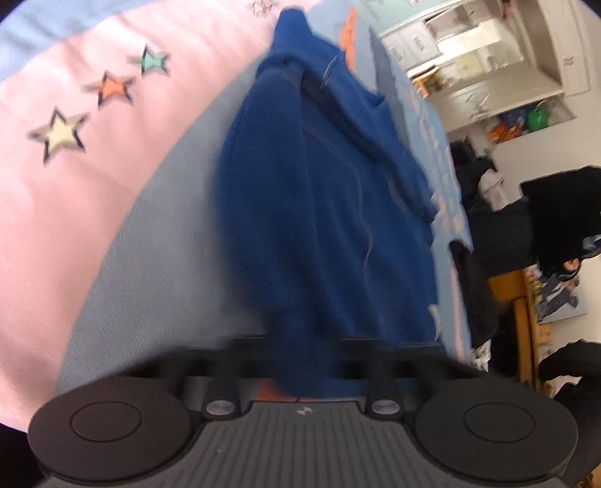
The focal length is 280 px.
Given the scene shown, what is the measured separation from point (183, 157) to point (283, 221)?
0.252ft

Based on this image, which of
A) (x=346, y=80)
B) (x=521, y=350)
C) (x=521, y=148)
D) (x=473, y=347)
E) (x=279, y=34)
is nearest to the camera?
(x=279, y=34)

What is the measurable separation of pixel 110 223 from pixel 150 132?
64 mm

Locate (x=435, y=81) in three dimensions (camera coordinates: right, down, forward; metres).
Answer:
(2.417, -3.264, 3.975)

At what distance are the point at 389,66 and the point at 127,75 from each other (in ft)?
3.692

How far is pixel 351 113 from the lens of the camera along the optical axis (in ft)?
1.010

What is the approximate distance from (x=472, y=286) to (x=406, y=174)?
415 mm

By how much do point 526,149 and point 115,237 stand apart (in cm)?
292.0

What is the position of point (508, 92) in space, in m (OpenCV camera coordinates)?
(2.066, -1.685, 1.886)

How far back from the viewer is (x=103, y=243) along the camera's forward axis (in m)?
0.109

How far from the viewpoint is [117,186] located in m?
0.119

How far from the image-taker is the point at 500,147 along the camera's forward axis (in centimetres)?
204.5

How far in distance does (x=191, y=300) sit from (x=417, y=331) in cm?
26.7

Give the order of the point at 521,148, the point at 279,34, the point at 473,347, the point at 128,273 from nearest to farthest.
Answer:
1. the point at 128,273
2. the point at 279,34
3. the point at 473,347
4. the point at 521,148

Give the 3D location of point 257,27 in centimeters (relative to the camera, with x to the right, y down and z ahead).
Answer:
(-5.8, -28.6, 25.4)

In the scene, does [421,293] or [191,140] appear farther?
[421,293]

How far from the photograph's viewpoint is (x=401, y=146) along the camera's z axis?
497mm

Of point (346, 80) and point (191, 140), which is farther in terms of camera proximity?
point (346, 80)

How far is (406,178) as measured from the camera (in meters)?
0.430

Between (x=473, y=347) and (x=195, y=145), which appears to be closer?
(x=195, y=145)

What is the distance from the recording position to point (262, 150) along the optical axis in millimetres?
183

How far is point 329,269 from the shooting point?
22.7cm

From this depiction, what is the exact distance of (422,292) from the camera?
35.9 cm
